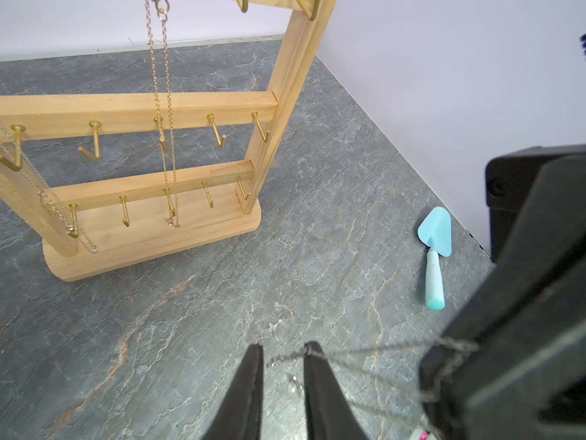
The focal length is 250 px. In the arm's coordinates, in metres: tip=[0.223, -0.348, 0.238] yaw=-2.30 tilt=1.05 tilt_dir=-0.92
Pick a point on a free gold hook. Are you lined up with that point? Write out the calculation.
Free gold hook: at (94, 124)
Going straight down, the gripper lands at: (216, 371)
Gap right in the picture ~ -0.119 m
Gap up in the picture ~ 0.132 m
Picture right, in the arm's axes = (cos(yaw), sin(yaw)) = (cos(-2.30), sin(-2.30)) = (-0.666, -0.746)
Picture up, in the arm's axes = (-sin(yaw), cos(yaw)) = (0.746, -0.666)
Move = gap right * picture right + gap up * picture up = -0.119 * (-0.666, -0.746) + 0.132 * (0.746, -0.666) = (0.178, 0.001) m
Target = tip + move = (0.223, -0.348) + (0.178, 0.001) = (0.401, -0.347) m
Length of the move = sqrt(0.178**2 + 0.001**2) = 0.178 m
Lined up (within 0.02 m)? 0.178 >= 0.02, so no
